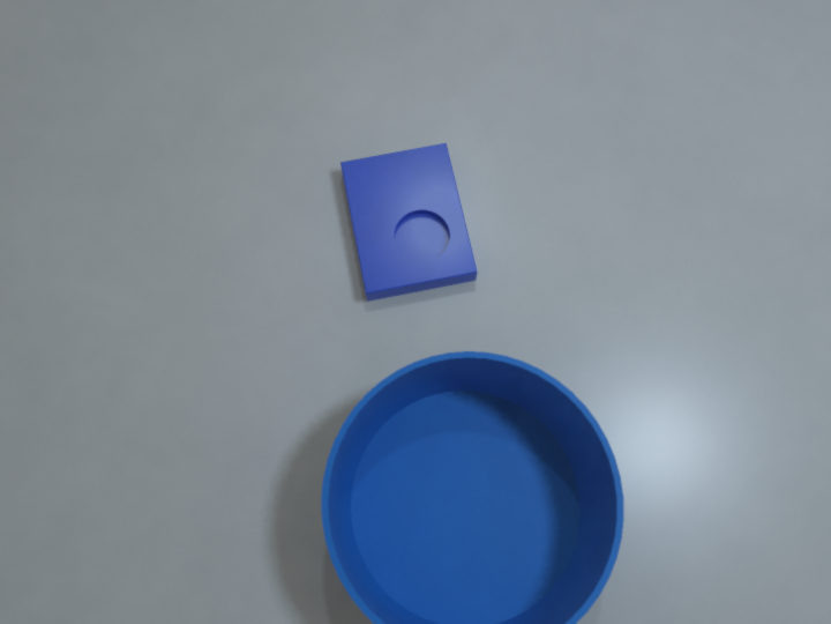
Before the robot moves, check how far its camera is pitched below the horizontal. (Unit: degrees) 73°.
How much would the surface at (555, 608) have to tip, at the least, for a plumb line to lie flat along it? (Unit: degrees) 7°.
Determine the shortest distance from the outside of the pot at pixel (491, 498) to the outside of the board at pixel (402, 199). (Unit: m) 0.042 m.
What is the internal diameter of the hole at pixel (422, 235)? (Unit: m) 0.024 m.
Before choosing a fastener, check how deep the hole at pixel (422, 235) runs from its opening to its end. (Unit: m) 0.004 m.
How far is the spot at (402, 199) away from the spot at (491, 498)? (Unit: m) 0.133 m.
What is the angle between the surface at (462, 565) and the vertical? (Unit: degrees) 90°.
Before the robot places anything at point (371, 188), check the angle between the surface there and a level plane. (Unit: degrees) 0°.
